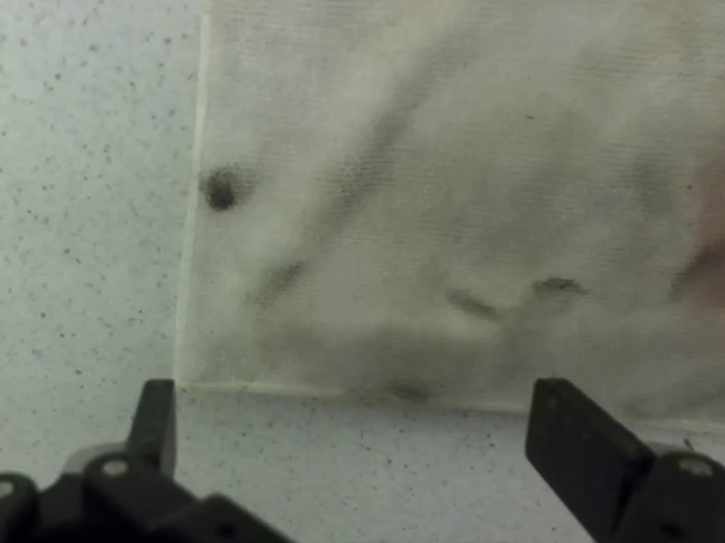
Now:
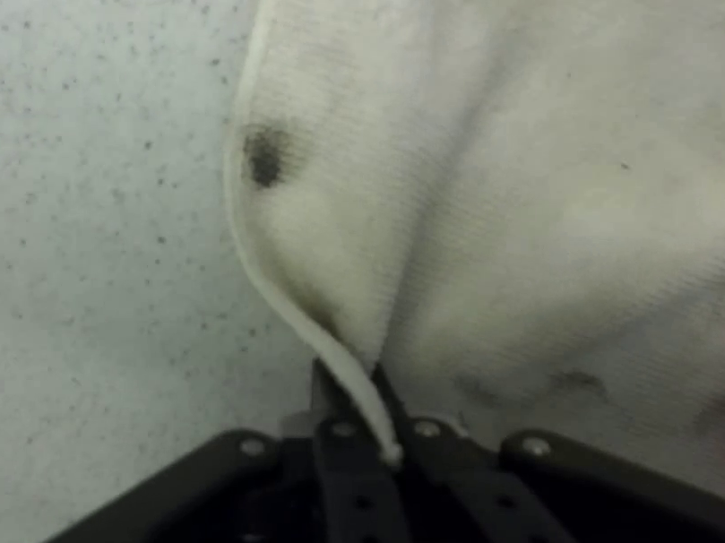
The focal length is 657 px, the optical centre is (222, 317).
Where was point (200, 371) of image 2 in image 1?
hidden
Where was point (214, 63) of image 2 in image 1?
[62, 251]
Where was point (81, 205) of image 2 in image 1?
[9, 364]
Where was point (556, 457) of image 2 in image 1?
on the gripper
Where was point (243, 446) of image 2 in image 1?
on the gripper
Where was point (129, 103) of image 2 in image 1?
[14, 292]
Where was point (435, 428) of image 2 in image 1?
on the gripper
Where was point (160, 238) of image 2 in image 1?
[74, 370]
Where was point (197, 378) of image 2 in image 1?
hidden
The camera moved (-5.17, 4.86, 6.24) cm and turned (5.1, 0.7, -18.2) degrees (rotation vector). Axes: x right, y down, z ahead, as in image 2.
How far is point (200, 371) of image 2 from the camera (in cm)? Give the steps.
Match in image 1: hidden, so can't triangulate
Depth by eye ≈ 21.8 cm
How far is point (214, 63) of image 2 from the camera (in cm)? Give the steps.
Match in image 1: (62, 251)
Lens distortion: small
With the camera's turn undone = (62, 251) rotated by (-5.1, -0.7, 18.2) degrees = (74, 261)
Disparity in y = 261 - 63 = 198 px
Pixels from centre = 261 - 317 = -56 px
Depth = (focal length · move down - pixels from centre · move ahead) / disparity = (657 · 4.86 - (-56) · 6.24) / 198 = (3193.02 - (-349.44)) / 198 = 3542.46 / 198 = 17.9 cm
